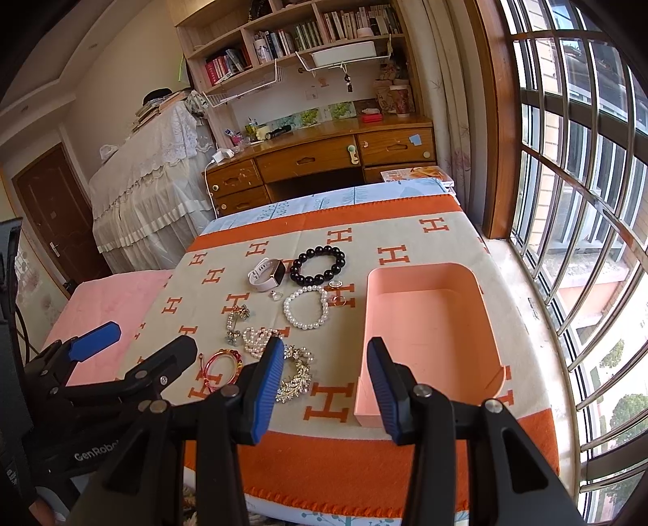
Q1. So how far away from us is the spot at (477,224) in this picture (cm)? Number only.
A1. 93.6

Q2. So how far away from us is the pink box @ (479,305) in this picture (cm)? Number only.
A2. 22.7

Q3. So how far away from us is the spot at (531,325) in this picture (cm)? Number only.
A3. 53.7

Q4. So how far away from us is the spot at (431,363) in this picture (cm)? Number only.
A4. 23.5

